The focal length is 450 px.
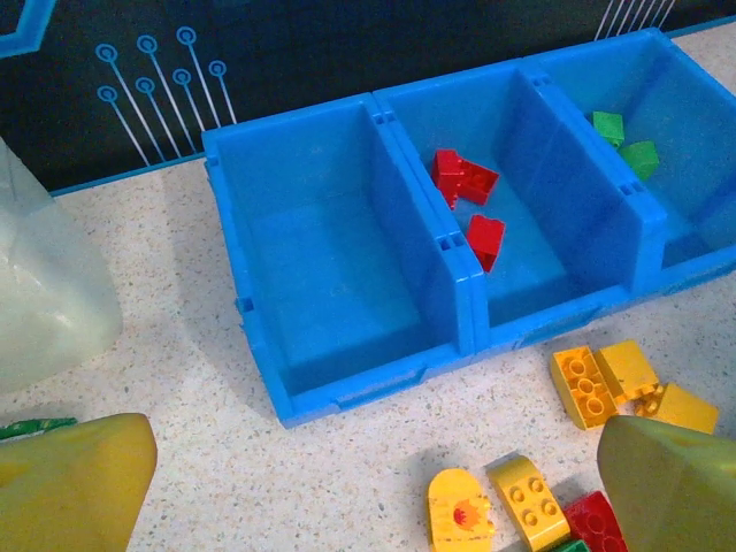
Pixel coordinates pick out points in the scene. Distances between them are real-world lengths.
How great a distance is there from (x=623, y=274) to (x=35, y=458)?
392mm

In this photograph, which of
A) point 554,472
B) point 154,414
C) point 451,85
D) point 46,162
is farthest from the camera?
point 46,162

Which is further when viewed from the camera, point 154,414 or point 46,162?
point 46,162

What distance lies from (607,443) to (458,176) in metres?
0.354

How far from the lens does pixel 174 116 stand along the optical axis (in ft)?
1.597

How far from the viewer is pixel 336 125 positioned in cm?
40.2

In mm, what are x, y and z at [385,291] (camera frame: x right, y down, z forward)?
(17, 15, 422)

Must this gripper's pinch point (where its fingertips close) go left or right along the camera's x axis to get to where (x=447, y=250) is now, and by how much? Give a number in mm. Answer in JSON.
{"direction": "right", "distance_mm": 55}

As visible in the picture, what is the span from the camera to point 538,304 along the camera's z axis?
0.415 meters

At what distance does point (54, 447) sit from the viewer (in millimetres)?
74

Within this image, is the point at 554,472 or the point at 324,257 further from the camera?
the point at 324,257

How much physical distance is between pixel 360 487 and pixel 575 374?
19.4 cm

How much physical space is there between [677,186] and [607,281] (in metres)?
0.171

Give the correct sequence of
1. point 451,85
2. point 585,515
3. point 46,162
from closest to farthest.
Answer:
1. point 585,515
2. point 451,85
3. point 46,162

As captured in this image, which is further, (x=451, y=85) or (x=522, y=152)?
(x=522, y=152)

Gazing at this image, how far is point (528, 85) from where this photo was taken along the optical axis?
41.0 centimetres

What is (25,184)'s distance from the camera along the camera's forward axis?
321mm

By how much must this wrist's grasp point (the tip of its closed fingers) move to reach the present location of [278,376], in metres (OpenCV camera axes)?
(-0.060, 0.033, 0.203)

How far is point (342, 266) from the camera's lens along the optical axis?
1.432 ft

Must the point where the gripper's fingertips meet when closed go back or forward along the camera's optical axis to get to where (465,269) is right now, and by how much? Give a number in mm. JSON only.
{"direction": "forward", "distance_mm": 213}

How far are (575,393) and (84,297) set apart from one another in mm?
401

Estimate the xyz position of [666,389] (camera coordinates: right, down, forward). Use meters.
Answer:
(0.233, 0.089, 0.346)

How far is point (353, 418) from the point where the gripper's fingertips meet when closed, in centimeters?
28.7

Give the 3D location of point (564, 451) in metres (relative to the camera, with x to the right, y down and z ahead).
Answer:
(0.156, 0.140, 0.354)

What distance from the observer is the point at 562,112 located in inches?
15.18

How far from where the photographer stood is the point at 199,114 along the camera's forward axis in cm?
49.7

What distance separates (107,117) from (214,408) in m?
0.323
